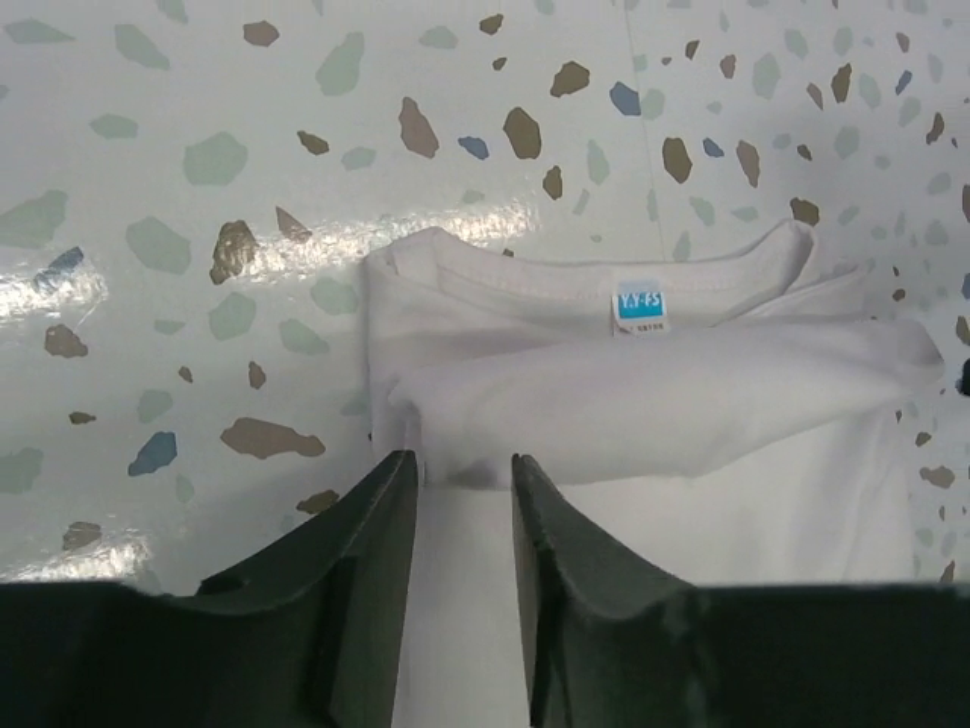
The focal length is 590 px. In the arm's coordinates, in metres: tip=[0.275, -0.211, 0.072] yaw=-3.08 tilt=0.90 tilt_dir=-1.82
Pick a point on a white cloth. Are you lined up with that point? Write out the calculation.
White cloth: pixel (729, 443)
Where the gripper would land if lowered straight down: (434, 453)
Offset right in the image ≈ 0.104 m
Offset up in the image ≈ -0.001 m
Image right, in the arm's axes = (cos(yaw), sin(yaw)) = (cos(-3.08), sin(-3.08)) = (-0.998, -0.062)
Image up, in the arm's axes = (-sin(yaw), cos(yaw)) = (0.062, -0.998)
Move = offset right × image right + offset up × image up = 0.104 × (-0.998, -0.062) + (-0.001) × (0.062, -0.998) = (-0.104, -0.005) m
New position = tip + move = (0.275, -0.211) + (-0.104, -0.005) = (0.171, -0.216) m
Distance to move = √((-0.104)² + (-0.005)²) = 0.104 m
Lined up (within 0.02 m)? 0.104 ≥ 0.02, so no
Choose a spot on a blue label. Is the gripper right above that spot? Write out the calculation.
Blue label: pixel (644, 304)
Where the gripper would land if lowered straight down: (434, 453)
Offset right in the image ≈ 0.098 m
Offset up in the image ≈ 0.051 m
Image right, in the arm's axes = (cos(yaw), sin(yaw)) = (cos(-3.08), sin(-3.08)) = (-0.998, -0.062)
Image up, in the arm's axes = (-sin(yaw), cos(yaw)) = (0.062, -0.998)
Move = offset right × image right + offset up × image up = 0.098 × (-0.998, -0.062) + 0.051 × (0.062, -0.998) = (-0.095, -0.057) m
New position = tip + move = (0.275, -0.211) + (-0.095, -0.057) = (0.180, -0.268) m
Distance to move = √((-0.095)² + (-0.057)²) = 0.111 m
Lined up (within 0.02 m)? 0.111 ≥ 0.02, so no
